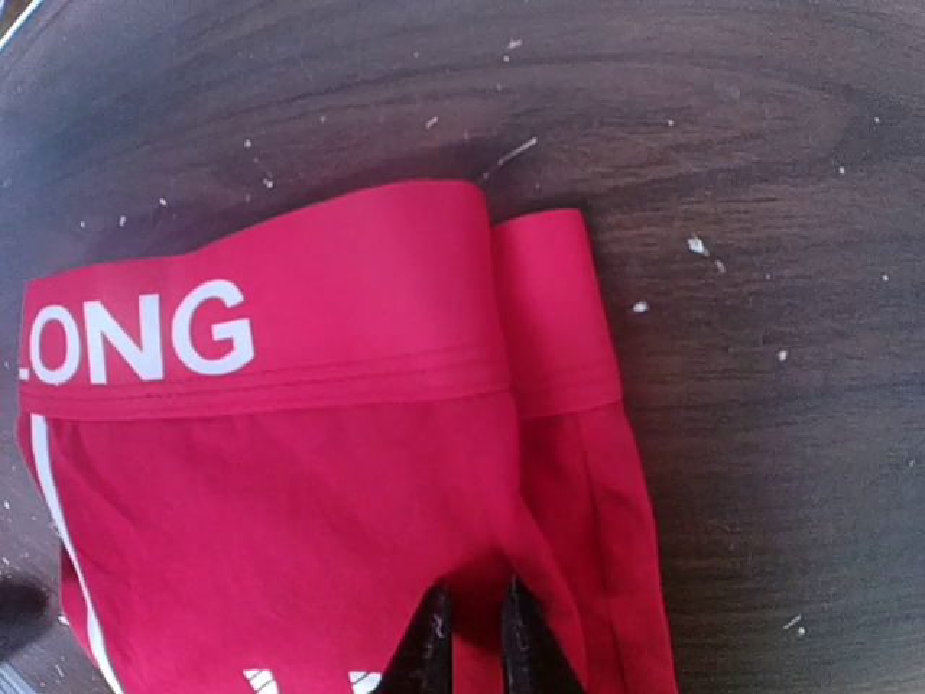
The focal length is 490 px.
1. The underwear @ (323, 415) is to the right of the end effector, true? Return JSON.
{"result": false}
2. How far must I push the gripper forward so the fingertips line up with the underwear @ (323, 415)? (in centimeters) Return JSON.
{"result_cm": 1.3}
